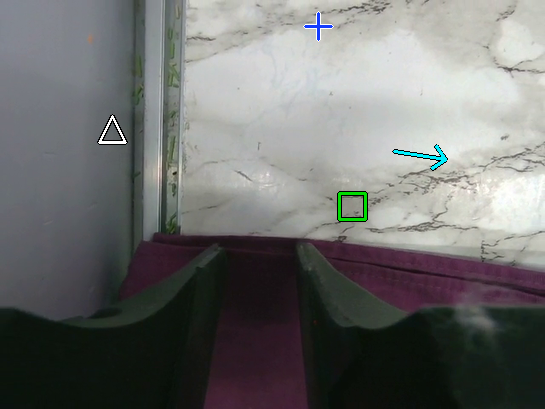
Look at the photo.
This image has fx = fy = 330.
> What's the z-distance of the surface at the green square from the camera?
Approximately 15.0 cm
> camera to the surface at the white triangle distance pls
Approximately 16.5 cm
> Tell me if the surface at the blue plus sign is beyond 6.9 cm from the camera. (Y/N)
Y
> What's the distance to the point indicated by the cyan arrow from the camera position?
Approximately 14.4 cm
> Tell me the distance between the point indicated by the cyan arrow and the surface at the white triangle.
Approximately 15.7 cm
